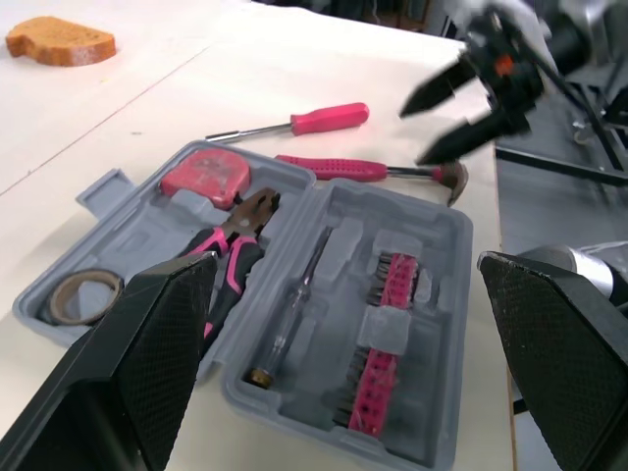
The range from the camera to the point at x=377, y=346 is eight inches.
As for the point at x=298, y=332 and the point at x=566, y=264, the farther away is the point at x=566, y=264.
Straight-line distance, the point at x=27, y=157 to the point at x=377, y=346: fourteen inches.
